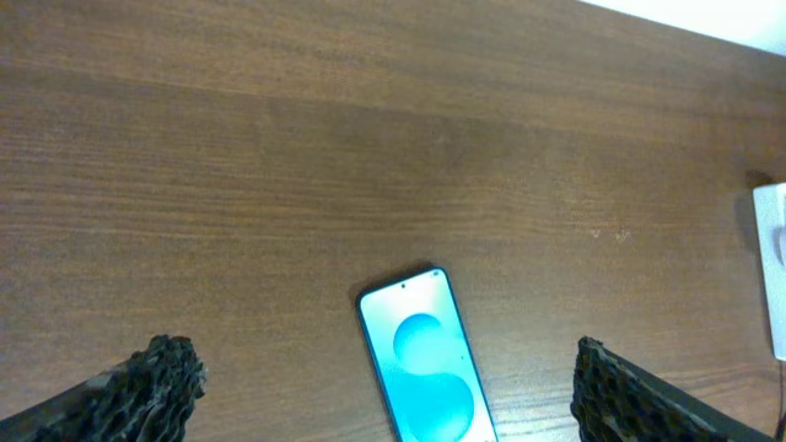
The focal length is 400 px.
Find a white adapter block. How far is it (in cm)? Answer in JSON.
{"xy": [768, 220], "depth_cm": 47.0}
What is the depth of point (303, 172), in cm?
29.4
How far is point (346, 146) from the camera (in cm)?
30.8
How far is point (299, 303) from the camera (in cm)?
28.0
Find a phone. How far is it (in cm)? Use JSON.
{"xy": [408, 311], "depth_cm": 29.8}
